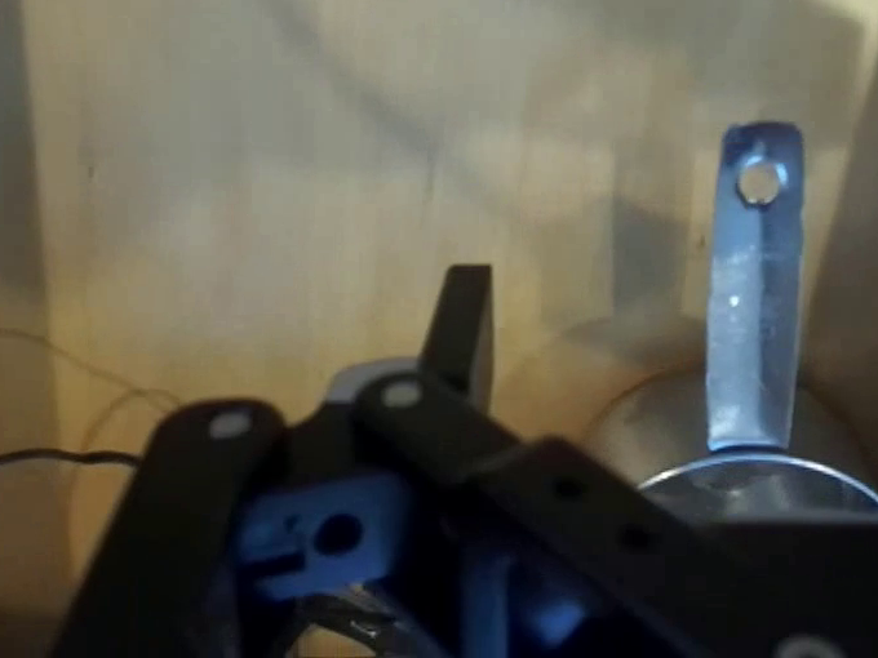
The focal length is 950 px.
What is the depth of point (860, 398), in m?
0.240
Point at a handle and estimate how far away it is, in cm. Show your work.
Pixel: (753, 221)
Opposite edges: (710, 285), (798, 288)
Size in the image = √((798 - 710)² + (288 - 285)²) = 88 px
True size ≈ 1.5 cm
Distance from the camera = focal length × true size / size in the image = 950 × 1.5 / 88 = 16.2 cm
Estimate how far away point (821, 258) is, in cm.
22.7
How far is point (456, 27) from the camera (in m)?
0.207
